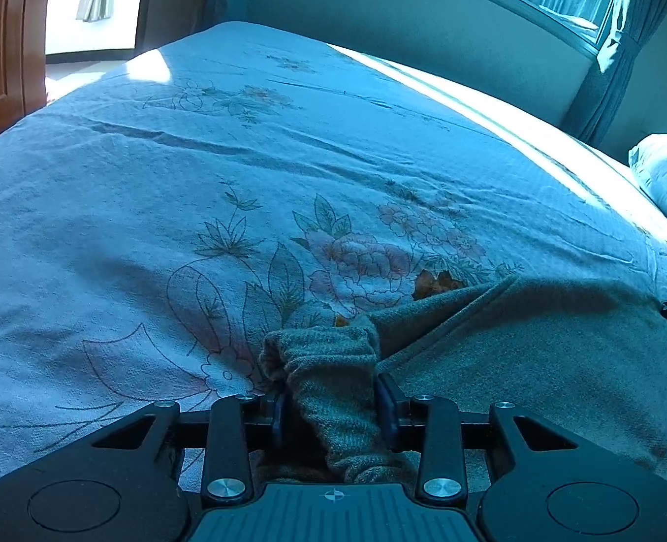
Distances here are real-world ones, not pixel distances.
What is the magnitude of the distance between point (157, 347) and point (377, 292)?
114 millimetres

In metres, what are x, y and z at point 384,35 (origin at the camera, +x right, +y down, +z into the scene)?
(0.194, -0.916, 1.204)

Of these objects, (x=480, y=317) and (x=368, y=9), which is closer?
(x=480, y=317)

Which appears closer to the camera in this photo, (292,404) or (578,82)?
(292,404)

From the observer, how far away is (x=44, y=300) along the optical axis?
0.419 feet

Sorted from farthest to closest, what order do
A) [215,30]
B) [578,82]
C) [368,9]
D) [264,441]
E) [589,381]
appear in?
1. [578,82]
2. [368,9]
3. [215,30]
4. [589,381]
5. [264,441]

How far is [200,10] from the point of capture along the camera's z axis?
1010 millimetres

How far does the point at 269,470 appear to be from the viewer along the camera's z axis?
0.358 ft

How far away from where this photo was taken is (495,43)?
4.000 ft

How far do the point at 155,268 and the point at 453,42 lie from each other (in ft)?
4.985

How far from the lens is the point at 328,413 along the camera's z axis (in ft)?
0.385

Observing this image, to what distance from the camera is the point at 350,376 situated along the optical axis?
12.8 centimetres

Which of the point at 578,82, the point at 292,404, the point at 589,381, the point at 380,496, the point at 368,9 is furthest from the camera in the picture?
the point at 578,82

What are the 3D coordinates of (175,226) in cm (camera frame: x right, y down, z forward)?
(-8.5, -2.5, 18.6)

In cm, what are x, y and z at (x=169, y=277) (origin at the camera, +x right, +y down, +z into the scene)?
(-7.7, 0.2, 16.1)

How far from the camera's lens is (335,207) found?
0.790 feet

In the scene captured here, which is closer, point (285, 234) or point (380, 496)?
point (380, 496)

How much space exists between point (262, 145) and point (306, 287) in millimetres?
151

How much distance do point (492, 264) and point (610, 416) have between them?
5.31 inches

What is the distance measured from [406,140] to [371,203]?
0.541 ft

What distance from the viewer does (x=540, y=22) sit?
1151mm

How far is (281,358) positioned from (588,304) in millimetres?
223

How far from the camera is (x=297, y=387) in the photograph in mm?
122
